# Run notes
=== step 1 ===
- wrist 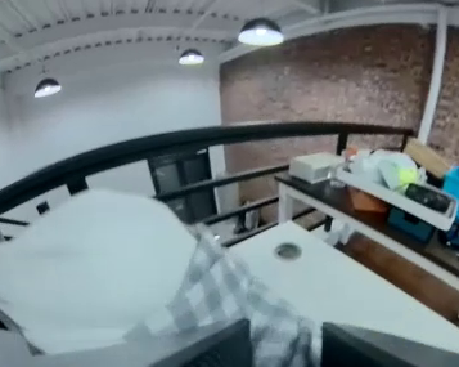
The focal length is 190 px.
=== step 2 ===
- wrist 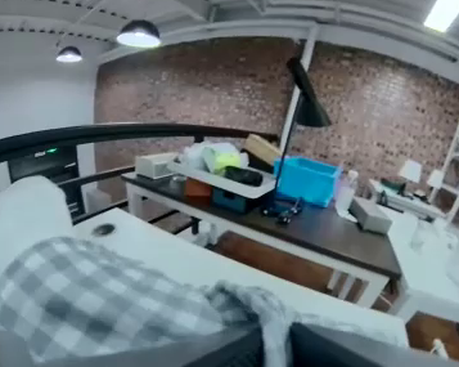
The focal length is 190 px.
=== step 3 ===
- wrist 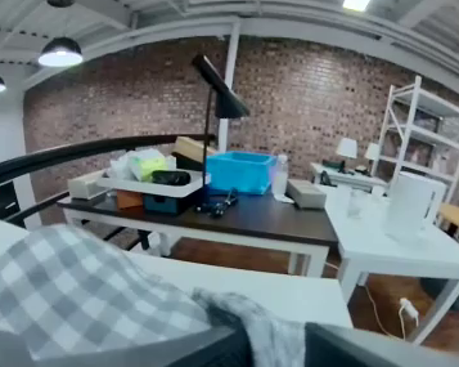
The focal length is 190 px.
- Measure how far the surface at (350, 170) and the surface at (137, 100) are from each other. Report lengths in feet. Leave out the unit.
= 10.8
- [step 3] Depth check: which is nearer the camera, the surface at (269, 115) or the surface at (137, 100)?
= surface at (269, 115)
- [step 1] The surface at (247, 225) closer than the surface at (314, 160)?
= no
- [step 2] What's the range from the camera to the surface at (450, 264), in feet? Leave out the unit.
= 1.1
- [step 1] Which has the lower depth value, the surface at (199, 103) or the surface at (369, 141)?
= surface at (369, 141)
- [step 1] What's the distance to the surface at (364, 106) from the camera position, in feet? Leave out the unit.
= 7.6
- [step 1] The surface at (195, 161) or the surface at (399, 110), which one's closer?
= surface at (399, 110)
